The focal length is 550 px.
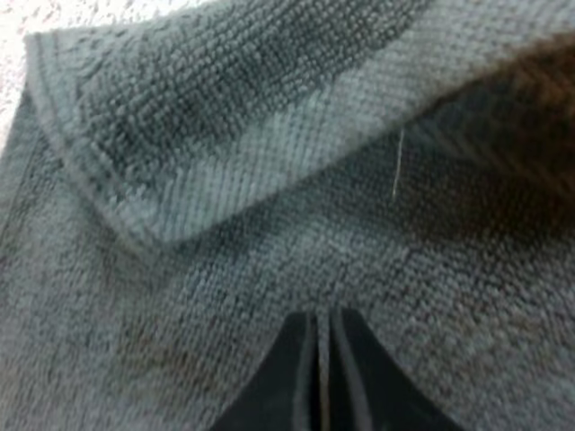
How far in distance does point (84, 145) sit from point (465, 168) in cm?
8.6

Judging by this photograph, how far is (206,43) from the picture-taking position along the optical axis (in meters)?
0.112

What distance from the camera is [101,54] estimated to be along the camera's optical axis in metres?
0.123

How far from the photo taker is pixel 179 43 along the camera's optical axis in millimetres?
116

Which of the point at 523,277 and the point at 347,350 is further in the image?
the point at 523,277

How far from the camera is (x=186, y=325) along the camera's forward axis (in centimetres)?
14.5

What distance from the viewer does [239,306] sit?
0.141m

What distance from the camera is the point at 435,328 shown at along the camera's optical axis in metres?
0.126

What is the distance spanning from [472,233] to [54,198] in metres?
0.114

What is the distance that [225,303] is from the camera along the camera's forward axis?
142 millimetres

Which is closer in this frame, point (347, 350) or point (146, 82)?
point (347, 350)

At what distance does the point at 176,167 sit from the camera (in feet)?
0.427

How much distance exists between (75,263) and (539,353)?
122mm

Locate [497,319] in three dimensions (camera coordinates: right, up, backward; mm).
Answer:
(45, -21, -122)

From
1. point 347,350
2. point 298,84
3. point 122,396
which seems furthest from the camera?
point 122,396

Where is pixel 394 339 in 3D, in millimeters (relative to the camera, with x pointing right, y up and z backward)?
(23, -27, -128)

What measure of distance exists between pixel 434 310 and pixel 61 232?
105mm

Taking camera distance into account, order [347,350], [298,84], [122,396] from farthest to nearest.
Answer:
[122,396], [298,84], [347,350]

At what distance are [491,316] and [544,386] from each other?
0.018 metres

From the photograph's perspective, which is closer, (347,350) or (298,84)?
(347,350)

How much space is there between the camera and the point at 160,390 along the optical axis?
5.86 inches

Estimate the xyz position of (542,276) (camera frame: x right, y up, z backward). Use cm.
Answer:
(5.4, -1.1, -12.0)
